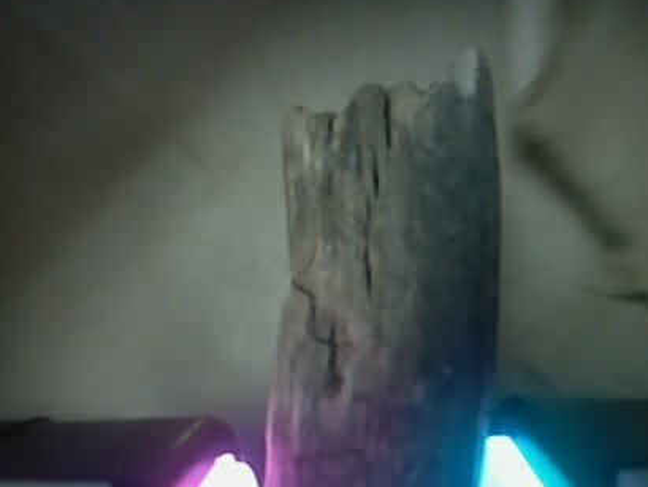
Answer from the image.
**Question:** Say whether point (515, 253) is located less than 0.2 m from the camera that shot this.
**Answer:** yep

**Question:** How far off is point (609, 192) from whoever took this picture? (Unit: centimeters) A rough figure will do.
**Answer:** around 10 cm

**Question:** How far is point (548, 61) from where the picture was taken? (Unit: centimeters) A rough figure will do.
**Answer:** around 10 cm

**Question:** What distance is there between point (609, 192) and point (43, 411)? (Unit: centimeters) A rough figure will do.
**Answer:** around 12 cm

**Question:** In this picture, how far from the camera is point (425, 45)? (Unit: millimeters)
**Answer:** around 105 mm

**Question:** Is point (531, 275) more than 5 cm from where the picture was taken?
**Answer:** yep

